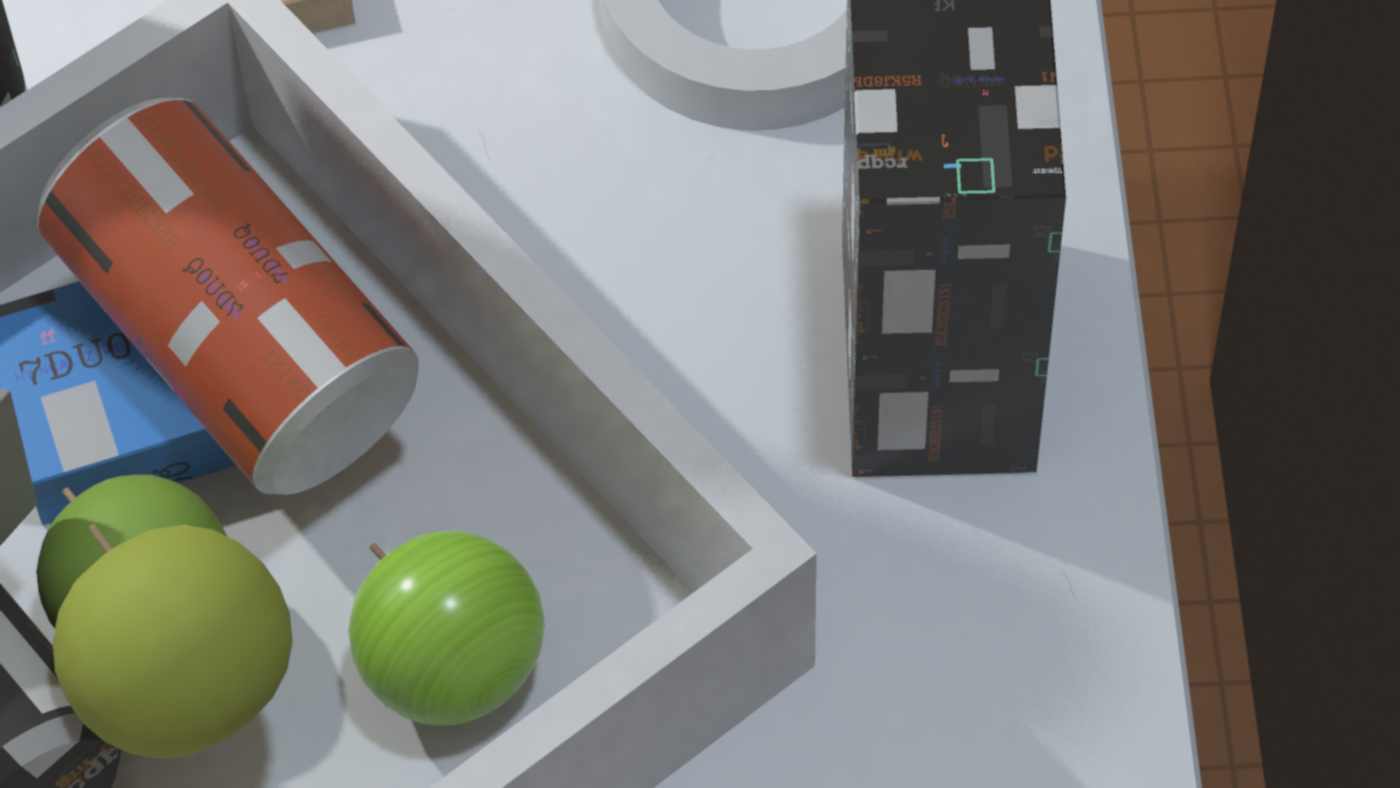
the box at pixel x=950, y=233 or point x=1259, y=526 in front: box at pixel x=950, y=233
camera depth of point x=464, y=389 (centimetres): 132
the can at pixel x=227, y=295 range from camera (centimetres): 123
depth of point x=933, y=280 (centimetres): 120
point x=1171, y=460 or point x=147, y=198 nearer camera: point x=147, y=198
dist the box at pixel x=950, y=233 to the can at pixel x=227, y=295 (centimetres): 23
